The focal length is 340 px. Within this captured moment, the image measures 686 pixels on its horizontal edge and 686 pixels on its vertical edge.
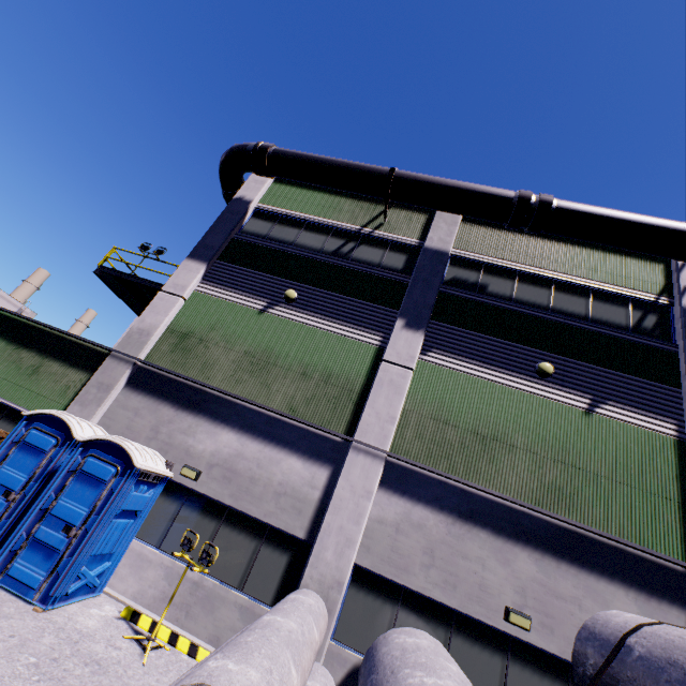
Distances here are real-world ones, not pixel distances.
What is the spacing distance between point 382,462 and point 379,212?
9452 millimetres

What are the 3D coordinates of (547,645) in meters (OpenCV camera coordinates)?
(4.16, 6.17, 6.98)

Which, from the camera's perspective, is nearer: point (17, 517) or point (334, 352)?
point (17, 517)

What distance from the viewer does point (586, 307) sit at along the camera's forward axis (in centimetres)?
1102

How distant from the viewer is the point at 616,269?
11.5 metres

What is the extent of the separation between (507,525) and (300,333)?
7512 mm

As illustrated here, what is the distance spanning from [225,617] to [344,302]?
873 cm

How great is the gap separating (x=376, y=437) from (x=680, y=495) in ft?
23.9

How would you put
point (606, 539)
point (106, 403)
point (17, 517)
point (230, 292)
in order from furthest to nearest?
1. point (230, 292)
2. point (106, 403)
3. point (606, 539)
4. point (17, 517)

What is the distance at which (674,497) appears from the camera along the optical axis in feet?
26.8

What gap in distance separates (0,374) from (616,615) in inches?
661

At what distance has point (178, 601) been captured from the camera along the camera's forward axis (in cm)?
766

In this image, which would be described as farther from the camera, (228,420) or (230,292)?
(230,292)

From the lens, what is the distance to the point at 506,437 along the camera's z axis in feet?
29.6

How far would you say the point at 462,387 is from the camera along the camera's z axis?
385 inches

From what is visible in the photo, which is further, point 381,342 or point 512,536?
point 381,342

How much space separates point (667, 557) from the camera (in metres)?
7.38

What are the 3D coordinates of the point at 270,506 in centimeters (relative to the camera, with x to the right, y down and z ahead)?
(-180, 406, 852)

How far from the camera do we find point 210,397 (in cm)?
1002

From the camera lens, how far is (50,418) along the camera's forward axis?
7.93 m

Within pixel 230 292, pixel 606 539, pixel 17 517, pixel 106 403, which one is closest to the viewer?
pixel 17 517

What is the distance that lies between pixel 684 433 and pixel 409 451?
708cm

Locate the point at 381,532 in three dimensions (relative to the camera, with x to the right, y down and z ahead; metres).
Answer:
(0.90, 4.48, 8.12)
